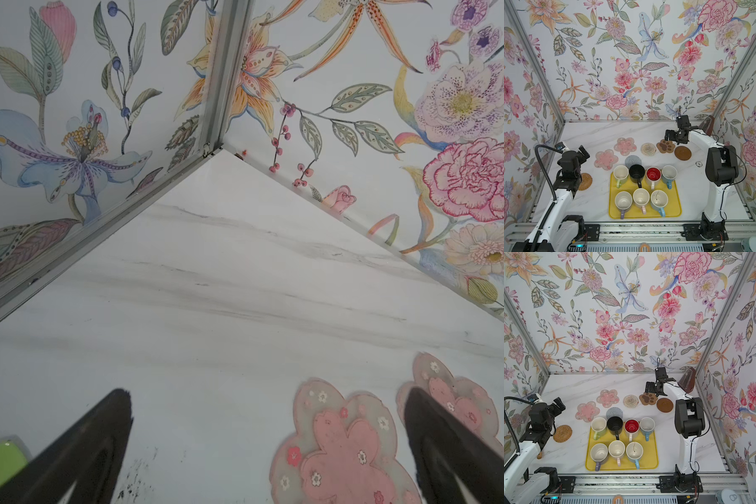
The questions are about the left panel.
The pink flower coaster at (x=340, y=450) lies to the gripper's right.
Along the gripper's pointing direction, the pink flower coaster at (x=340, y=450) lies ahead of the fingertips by 10.5 cm.
